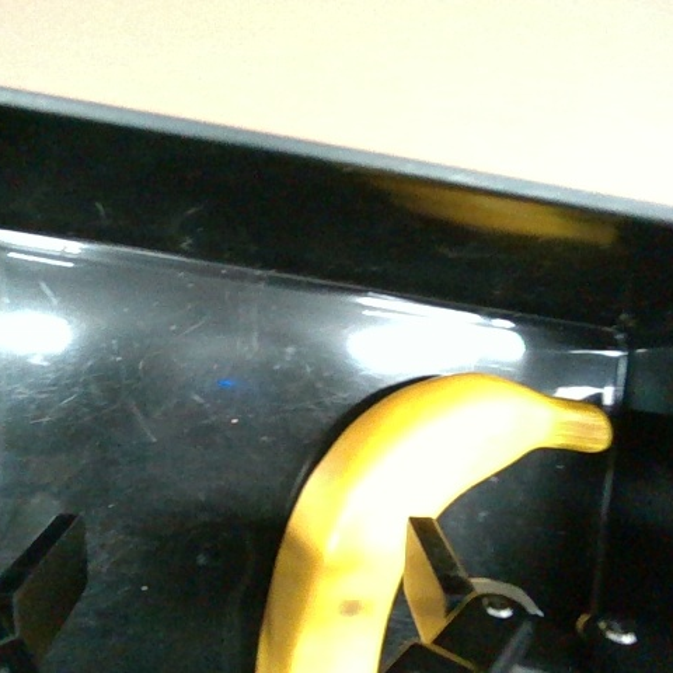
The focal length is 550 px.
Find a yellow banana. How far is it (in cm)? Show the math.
Position in the image: (445, 433)
Opposite edges: (258, 649), (527, 388)
Apparent size = √((527 - 258)² + (649 - 388)²) = 375 px
Physical size ≈ 12.8 cm
Depth = focal length · physical size / apparent size = 550 · 12.8 / 375 = 18.8 cm
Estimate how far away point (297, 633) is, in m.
0.166
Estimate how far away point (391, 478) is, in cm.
17.0
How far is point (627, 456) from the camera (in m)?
0.205
